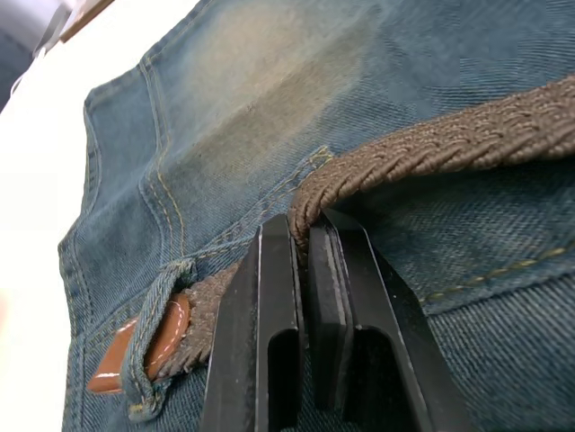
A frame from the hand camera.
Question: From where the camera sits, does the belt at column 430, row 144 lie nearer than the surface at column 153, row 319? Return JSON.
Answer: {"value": true}

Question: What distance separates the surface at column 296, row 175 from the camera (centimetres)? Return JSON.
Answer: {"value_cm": 13}

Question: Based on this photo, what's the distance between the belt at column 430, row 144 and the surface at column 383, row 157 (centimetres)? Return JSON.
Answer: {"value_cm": 1}

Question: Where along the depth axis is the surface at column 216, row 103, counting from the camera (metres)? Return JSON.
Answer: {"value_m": 0.20}

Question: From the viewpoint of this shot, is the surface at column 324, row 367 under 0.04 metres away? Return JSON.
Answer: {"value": false}

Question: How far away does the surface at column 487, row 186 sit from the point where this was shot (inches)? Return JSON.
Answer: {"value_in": 3}

